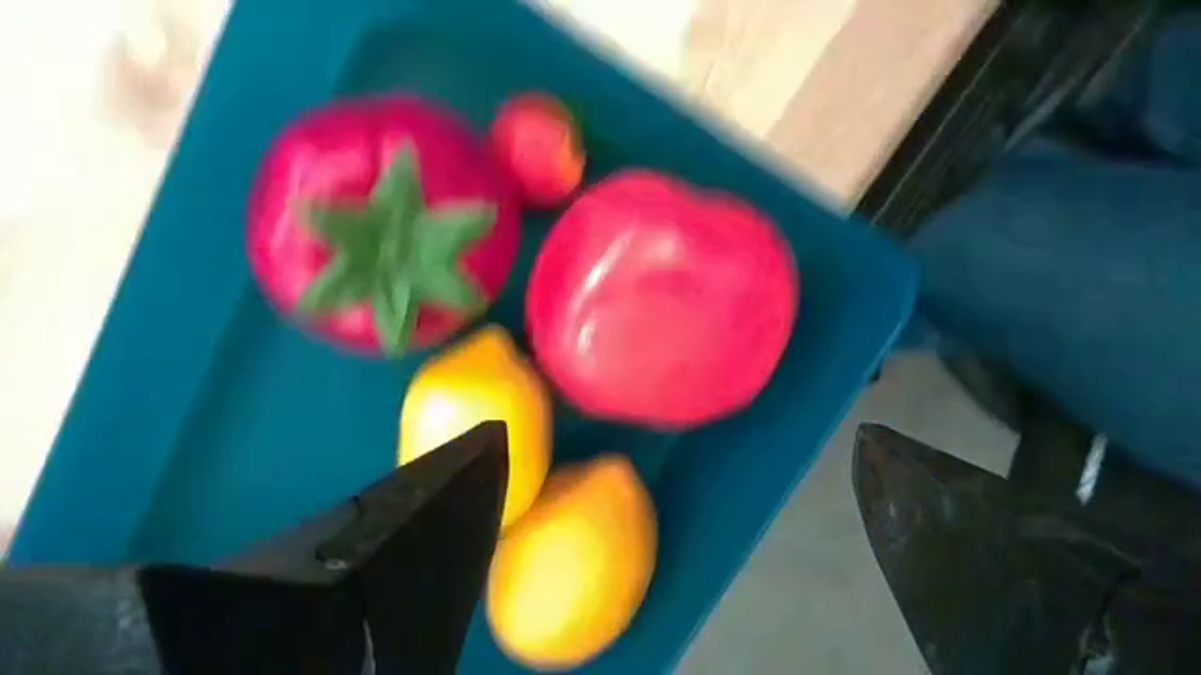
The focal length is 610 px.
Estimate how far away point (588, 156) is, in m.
0.205
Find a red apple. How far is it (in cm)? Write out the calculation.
Pixel: (661, 297)
Opposite edges: (533, 263), (786, 347)
Size in pixels = √((786 − 533)² + (347 − 263)²) = 267 px
True size ≈ 8.0 cm
Distance from the camera = focal length × true size ÷ size in pixels = 610 × 8.0 ÷ 267 = 18.3 cm
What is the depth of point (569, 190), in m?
0.190
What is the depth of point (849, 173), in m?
0.234
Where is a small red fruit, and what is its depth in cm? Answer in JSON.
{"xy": [541, 145], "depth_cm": 17.6}
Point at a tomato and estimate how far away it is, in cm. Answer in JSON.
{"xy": [385, 222], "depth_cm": 14.7}
